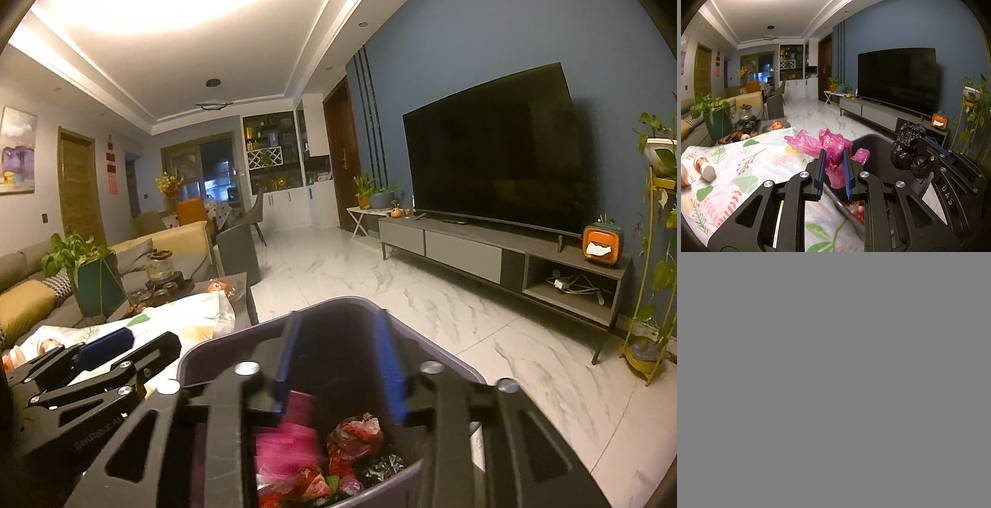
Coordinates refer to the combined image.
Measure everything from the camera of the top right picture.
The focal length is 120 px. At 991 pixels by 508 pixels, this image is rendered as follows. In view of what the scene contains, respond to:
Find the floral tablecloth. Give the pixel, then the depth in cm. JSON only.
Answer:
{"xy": [745, 168], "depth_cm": 23.2}

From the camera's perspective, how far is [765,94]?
2783 mm

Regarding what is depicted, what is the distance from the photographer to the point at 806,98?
179.19 inches

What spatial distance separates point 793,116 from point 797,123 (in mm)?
465

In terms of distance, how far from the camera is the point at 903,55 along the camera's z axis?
3.793ft

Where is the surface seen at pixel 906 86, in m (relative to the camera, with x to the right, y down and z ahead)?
(0.927, -0.486, 1.275)

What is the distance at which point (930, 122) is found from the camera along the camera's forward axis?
1014 millimetres

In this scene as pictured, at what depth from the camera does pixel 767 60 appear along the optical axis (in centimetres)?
365.4

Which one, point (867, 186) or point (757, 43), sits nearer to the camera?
point (867, 186)

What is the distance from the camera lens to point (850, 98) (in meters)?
2.223

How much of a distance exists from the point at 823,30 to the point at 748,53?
3.063 meters

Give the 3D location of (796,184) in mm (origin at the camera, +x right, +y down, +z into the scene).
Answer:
(-25, 39, 66)

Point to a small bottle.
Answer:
[704, 166]

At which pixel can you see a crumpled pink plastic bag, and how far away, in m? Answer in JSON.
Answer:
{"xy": [834, 147], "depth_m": 0.119}

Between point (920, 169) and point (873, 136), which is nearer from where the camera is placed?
point (920, 169)

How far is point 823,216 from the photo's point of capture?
161 mm

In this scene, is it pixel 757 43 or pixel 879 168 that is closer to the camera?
pixel 879 168

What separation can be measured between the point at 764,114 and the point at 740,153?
168.4 cm

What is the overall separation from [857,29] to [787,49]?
10.689 feet

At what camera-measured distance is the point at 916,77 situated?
110.6cm
